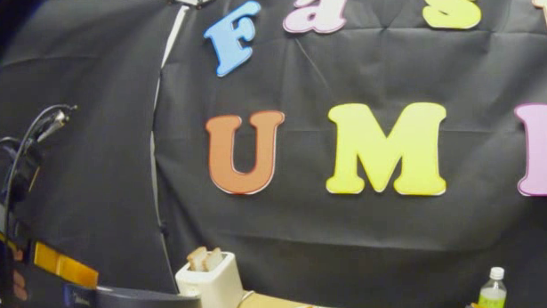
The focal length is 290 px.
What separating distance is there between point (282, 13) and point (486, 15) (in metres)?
0.74

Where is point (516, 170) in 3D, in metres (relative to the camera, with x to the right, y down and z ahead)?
(0.658, 0.026, 0.576)

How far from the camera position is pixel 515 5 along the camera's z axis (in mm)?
625

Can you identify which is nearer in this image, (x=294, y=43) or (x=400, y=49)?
(x=400, y=49)

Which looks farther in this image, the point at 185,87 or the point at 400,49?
the point at 185,87

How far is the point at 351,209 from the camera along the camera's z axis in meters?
0.81

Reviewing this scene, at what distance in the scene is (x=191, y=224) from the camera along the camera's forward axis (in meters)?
1.01

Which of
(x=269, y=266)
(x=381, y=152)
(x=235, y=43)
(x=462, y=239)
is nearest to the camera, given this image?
(x=462, y=239)

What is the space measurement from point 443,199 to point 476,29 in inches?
26.37

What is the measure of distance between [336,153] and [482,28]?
27.46 inches

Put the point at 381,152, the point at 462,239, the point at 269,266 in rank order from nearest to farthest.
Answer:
1. the point at 462,239
2. the point at 381,152
3. the point at 269,266

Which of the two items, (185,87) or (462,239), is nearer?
(462,239)

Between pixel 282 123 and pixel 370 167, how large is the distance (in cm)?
33.1

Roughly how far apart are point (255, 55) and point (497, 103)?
32.37 inches

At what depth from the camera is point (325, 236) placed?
83.1 cm

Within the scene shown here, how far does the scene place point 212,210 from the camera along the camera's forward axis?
3.213ft

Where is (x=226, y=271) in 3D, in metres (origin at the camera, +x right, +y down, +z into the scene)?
(-0.153, 0.348, 0.729)

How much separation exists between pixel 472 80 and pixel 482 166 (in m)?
0.31

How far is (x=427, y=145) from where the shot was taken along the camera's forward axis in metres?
0.73

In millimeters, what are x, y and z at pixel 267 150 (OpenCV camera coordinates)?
(-21, -12, 942)

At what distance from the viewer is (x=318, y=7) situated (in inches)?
37.38

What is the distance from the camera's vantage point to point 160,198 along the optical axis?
3.500 feet

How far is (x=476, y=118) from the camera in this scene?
670 millimetres
